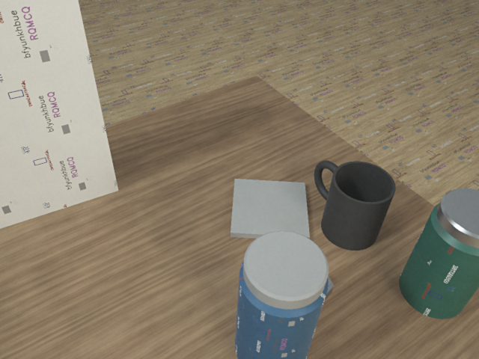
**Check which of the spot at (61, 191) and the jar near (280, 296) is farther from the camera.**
The spot at (61, 191)

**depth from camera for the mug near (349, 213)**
19.0 inches

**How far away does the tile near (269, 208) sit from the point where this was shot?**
21.8 inches

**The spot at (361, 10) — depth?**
101.1 inches

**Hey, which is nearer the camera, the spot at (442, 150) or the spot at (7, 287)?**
The spot at (7, 287)

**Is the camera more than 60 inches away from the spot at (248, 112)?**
No

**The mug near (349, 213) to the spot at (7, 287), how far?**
14.7 inches

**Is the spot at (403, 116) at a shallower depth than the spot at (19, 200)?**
No

